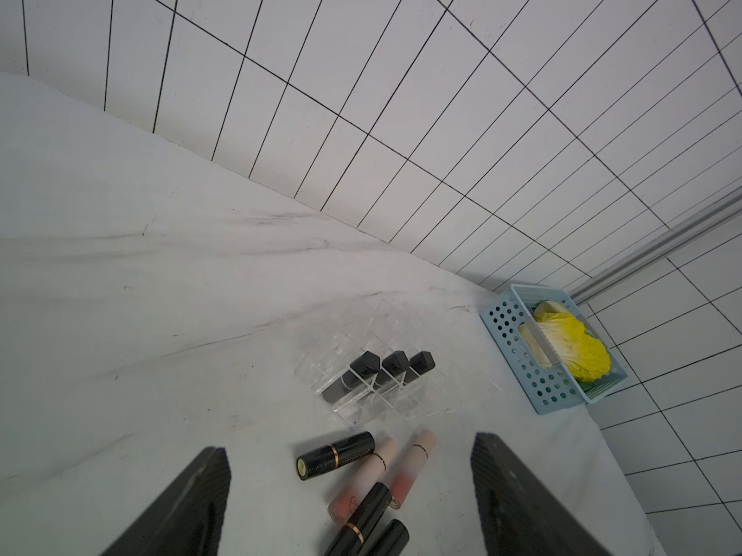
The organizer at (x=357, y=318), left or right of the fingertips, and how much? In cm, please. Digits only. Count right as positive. 3.5
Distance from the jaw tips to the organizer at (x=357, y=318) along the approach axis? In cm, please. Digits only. 28.8
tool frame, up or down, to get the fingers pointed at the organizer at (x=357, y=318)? down
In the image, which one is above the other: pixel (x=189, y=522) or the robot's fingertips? the robot's fingertips
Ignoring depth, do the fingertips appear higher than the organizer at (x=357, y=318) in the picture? no
